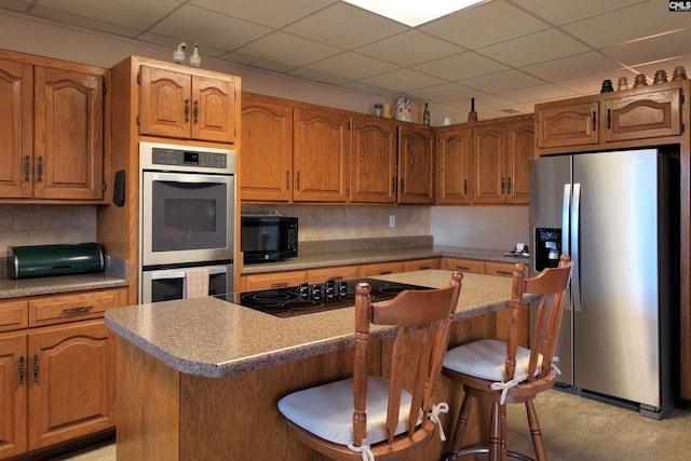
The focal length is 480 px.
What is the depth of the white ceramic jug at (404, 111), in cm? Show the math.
Edge pixels: (403, 97), (403, 121)
Physical span: about 23.2 cm
Span in pixels = 121 - 97 = 24 px
Depth = focal length * physical span / span in pixels = 480 * 23.2 / 24 = 464.0 cm
